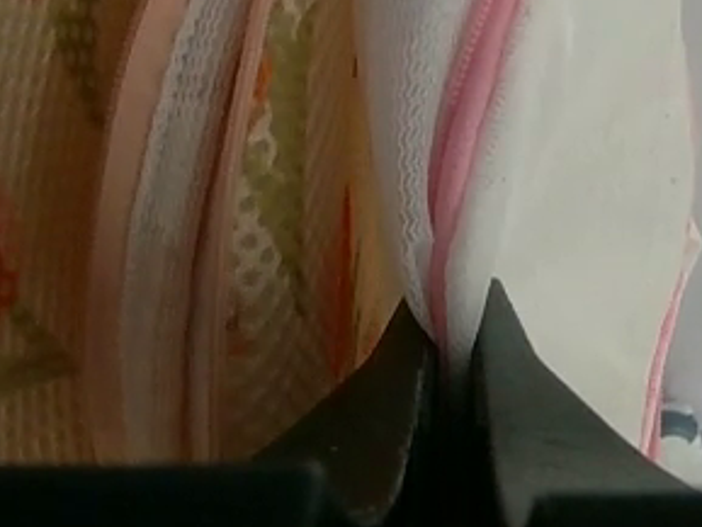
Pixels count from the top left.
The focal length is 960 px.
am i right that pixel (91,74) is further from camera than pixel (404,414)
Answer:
yep
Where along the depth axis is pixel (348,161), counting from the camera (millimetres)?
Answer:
131mm
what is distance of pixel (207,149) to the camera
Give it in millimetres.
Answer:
125mm
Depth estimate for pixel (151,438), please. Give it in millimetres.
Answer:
130mm
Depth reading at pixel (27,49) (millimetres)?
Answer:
121mm
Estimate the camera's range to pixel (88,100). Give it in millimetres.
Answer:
134mm
